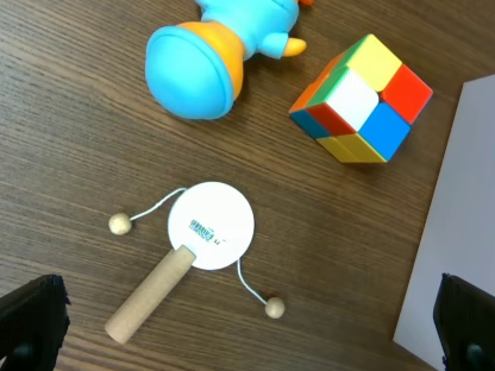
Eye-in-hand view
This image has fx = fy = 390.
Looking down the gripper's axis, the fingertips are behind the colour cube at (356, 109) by 122 millimeters.
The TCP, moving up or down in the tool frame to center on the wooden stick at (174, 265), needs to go 73 millimeters down.
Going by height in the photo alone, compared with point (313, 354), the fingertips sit higher.
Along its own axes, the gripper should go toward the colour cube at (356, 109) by 55 millimeters to the right and 6 millimeters up.
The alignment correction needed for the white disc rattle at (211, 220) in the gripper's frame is 23 millimeters to the left and 57 millimeters down.
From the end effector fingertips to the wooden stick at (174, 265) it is 125 millimeters.
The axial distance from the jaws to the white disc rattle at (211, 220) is 112 millimeters.
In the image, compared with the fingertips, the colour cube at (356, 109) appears higher.
